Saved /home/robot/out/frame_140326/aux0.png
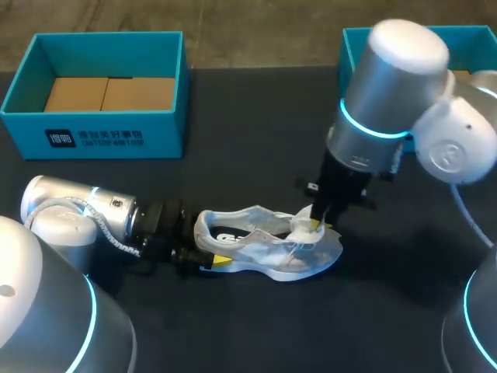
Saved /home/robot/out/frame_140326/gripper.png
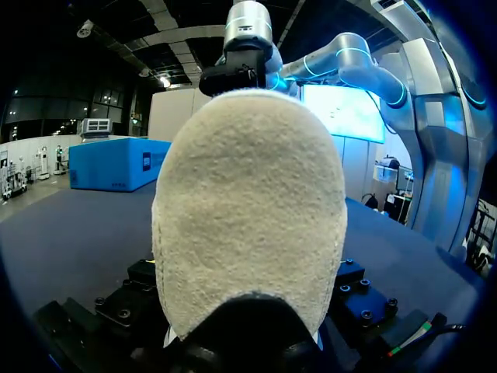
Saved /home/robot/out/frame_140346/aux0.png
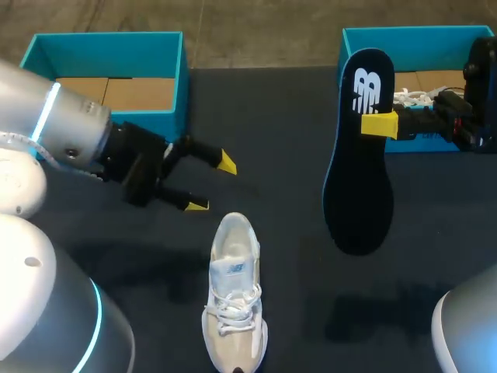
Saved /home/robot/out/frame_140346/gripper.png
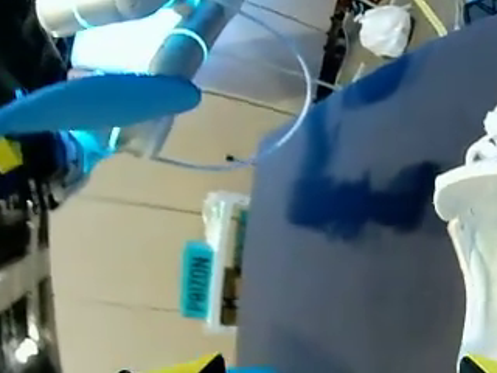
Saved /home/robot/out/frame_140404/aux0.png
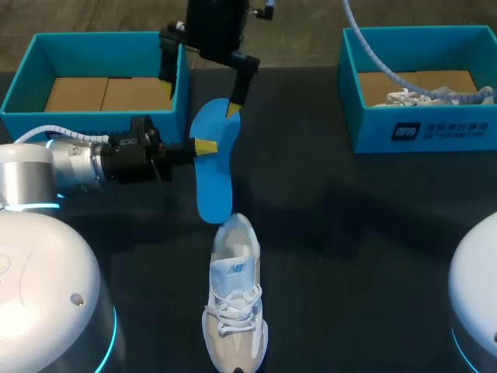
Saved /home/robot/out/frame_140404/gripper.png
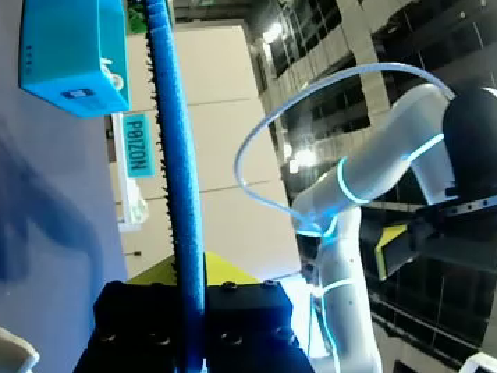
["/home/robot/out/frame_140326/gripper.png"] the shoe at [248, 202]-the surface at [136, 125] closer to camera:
The shoe at [248, 202]
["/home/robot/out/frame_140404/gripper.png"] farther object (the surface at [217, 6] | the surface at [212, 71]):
The surface at [217, 6]
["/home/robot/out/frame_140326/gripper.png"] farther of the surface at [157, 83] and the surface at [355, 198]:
The surface at [157, 83]
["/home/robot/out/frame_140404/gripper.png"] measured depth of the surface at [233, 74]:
2.60 m
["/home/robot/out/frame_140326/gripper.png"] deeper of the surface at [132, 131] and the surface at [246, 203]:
The surface at [132, 131]
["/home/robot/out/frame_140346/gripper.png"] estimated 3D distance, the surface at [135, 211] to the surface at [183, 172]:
0.44 m
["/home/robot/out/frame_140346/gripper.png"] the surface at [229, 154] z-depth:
2.26 m
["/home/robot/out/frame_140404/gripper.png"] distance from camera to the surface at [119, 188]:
1.78 m
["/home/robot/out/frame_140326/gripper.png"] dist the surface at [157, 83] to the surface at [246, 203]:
6.81 m
